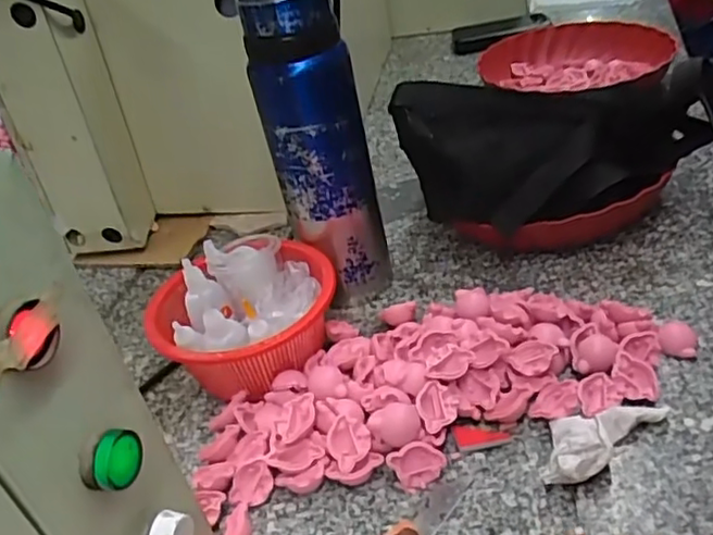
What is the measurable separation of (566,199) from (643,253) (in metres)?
0.098

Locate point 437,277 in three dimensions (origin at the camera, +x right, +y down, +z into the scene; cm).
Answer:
(7.5, 1.0, 63.3)

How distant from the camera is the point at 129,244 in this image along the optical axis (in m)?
0.744

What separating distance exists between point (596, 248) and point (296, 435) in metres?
0.333

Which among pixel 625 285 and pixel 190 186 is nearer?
pixel 625 285

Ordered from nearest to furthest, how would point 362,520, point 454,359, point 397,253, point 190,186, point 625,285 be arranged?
point 362,520, point 454,359, point 625,285, point 397,253, point 190,186

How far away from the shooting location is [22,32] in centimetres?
60.4

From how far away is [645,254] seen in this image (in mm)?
603

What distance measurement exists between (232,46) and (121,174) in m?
0.176

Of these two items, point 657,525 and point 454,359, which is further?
point 454,359

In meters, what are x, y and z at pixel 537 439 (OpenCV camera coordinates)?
(0.123, 0.117, 0.462)

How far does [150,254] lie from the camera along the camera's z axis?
2.460ft

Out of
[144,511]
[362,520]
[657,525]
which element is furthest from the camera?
[362,520]

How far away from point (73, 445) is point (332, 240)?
31.0 centimetres

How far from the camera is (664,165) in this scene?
23.85 inches

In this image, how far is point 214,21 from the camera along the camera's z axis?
0.671m

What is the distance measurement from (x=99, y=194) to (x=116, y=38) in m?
0.157

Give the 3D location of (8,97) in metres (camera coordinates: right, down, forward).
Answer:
(-0.330, -0.161, 0.650)

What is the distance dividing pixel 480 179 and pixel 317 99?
0.170m

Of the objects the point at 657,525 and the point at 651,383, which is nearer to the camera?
the point at 657,525

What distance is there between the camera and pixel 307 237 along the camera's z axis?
23.14 inches

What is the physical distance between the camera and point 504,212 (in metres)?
0.595

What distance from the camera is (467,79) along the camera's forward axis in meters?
1.041
